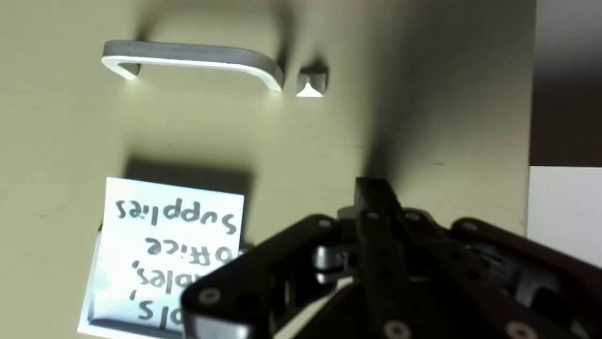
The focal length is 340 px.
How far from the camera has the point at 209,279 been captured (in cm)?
9.2

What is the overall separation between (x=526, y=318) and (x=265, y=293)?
0.059m

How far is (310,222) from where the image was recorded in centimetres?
11.9

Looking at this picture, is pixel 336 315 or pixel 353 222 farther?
pixel 353 222

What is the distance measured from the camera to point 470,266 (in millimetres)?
92

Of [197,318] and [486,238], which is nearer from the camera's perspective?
[197,318]

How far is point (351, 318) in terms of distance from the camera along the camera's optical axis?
0.082m

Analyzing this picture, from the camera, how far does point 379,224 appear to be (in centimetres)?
12.0

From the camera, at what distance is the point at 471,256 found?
96mm

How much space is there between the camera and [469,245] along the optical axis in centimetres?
11.4

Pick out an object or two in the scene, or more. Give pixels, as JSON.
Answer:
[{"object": "handwritten label", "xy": [174, 225]}, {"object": "metal handle", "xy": [193, 54]}]

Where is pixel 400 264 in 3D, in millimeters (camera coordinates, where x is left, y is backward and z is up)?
(-26, -93, -25)

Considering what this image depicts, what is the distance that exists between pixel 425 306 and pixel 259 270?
0.144 ft

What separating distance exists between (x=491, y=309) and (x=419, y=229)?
46 millimetres

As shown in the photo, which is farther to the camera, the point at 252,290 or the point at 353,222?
the point at 353,222

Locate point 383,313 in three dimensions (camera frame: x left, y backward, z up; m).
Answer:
(-0.017, -0.073, -0.030)

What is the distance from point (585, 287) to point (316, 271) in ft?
0.252

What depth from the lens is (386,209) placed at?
13.4cm
